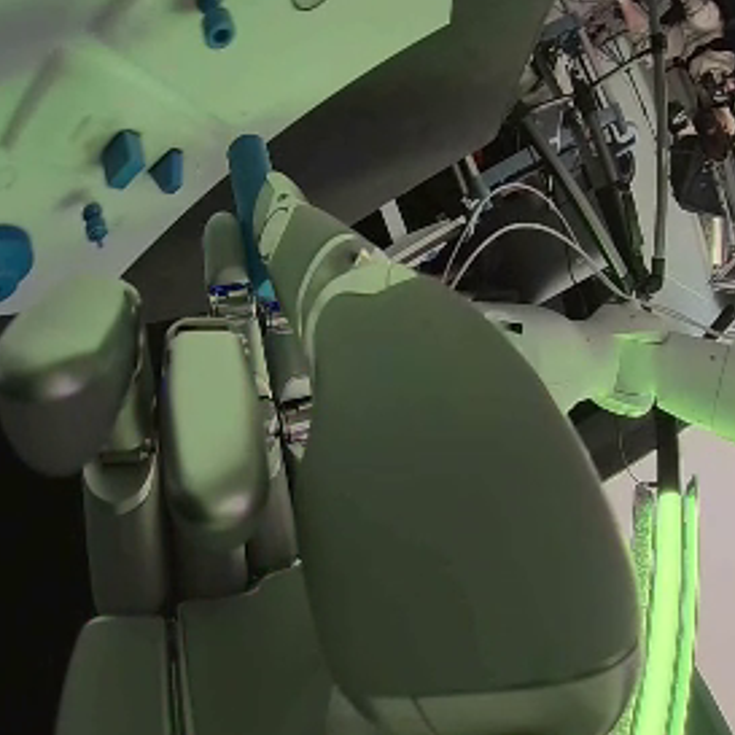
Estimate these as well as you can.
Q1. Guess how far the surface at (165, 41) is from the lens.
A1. 4.7 in

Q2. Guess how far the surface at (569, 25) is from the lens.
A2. 38.8 in

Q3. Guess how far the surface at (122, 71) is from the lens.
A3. 4.7 in

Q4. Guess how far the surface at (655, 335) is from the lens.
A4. 14.7 in

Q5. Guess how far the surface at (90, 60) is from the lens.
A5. 4.1 in

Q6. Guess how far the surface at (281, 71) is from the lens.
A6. 7.1 in

